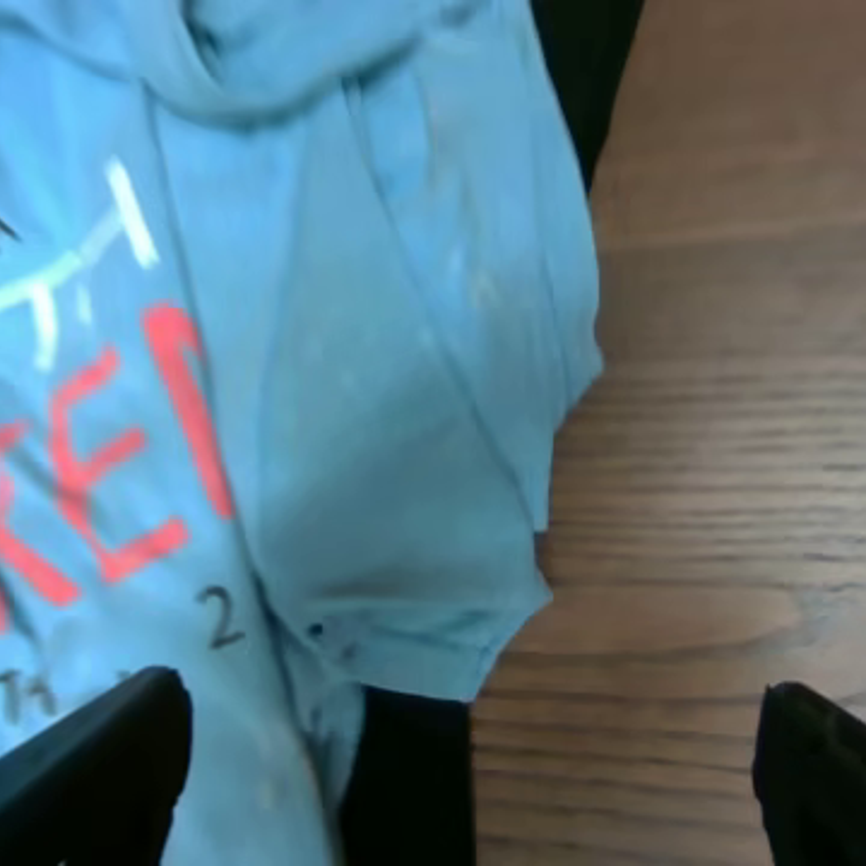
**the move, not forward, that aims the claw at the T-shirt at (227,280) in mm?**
left: 64 mm, then up: 20 mm

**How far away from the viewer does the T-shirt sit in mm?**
199 mm

